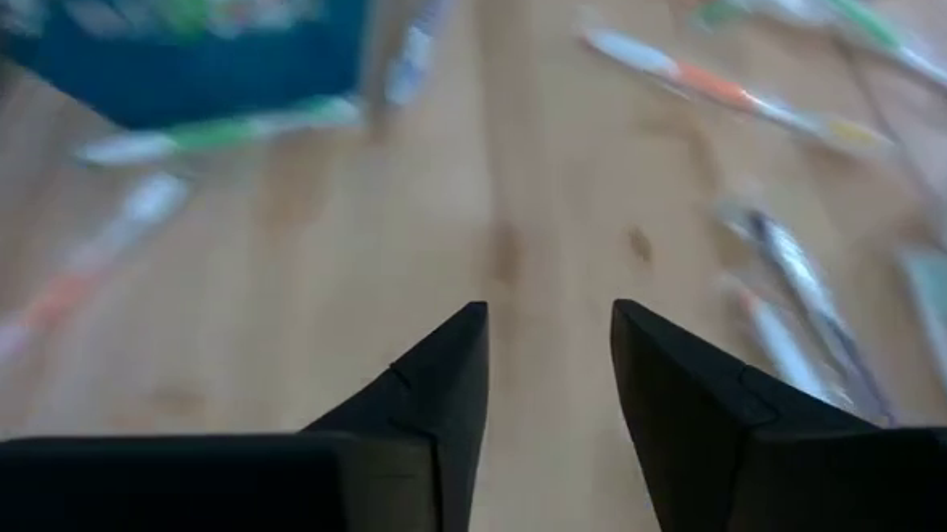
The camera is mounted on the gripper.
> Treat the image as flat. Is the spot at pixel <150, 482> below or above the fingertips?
below
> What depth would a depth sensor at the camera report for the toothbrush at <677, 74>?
approximately 30.8 centimeters
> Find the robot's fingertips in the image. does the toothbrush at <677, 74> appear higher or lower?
higher
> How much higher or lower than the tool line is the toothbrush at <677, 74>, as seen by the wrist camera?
up by 3.8 centimeters
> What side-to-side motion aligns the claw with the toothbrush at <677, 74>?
right by 8.7 centimeters
